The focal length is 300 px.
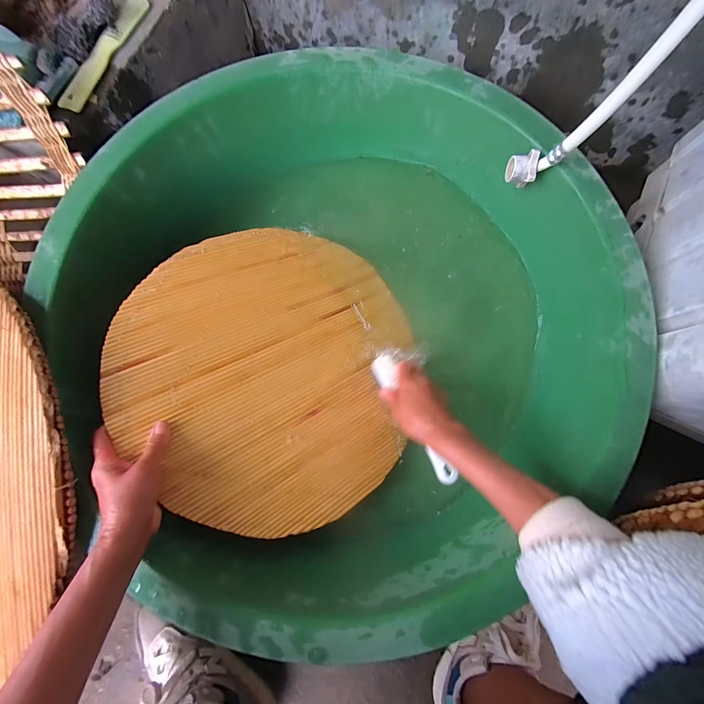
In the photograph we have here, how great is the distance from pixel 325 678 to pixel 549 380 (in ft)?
1.815

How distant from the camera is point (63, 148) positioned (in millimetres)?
399

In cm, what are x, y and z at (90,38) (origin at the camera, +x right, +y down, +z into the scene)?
(-36.7, -44.2, 41.8)

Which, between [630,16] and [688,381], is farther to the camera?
[630,16]

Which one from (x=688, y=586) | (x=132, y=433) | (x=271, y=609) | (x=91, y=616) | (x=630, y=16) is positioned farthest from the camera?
(x=630, y=16)

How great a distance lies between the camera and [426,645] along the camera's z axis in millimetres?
288

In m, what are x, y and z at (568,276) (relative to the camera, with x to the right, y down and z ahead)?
(0.304, -0.106, 0.416)

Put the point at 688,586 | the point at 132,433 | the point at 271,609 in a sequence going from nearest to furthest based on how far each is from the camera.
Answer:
the point at 688,586 → the point at 271,609 → the point at 132,433

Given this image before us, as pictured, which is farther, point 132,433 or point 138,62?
point 138,62

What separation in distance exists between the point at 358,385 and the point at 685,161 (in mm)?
593

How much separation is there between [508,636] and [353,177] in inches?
28.60

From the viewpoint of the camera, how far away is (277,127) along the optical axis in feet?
1.624

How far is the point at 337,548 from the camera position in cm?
40.4

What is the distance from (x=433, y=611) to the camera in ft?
0.978

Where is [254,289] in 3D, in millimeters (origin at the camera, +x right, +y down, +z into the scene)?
(-148, -94, 451)

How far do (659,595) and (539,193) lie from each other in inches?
18.17

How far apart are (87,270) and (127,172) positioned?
14.6 cm

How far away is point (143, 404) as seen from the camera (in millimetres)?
356

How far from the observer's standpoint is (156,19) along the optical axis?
1.445ft

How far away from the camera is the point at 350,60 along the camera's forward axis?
0.431 metres

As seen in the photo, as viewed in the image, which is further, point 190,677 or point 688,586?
point 190,677

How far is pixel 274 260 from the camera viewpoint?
47.5cm

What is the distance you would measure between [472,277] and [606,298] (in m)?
0.183
